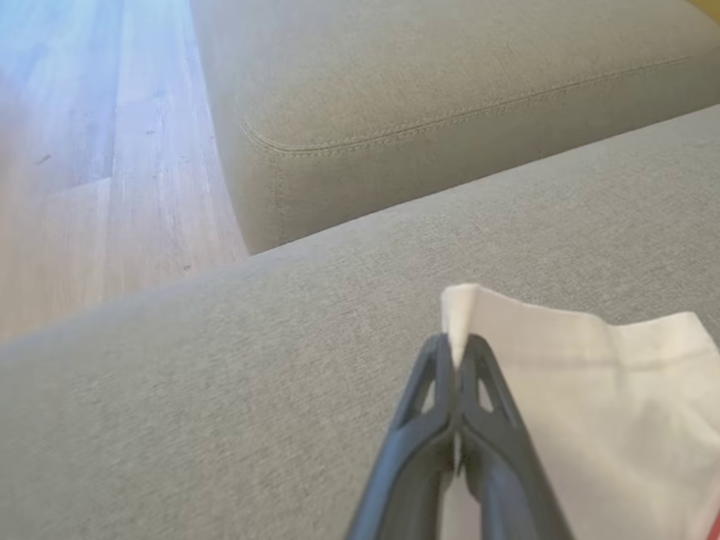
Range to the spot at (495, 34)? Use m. Approximately 0.467m.
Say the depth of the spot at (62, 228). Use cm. Approximately 99.2cm.
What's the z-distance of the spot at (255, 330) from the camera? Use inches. Approximately 9.8in.
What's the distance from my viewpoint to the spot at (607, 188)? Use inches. Approximately 10.7in.
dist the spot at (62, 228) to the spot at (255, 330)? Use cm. Approximately 89.5cm.
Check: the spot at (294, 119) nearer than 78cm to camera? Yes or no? Yes.
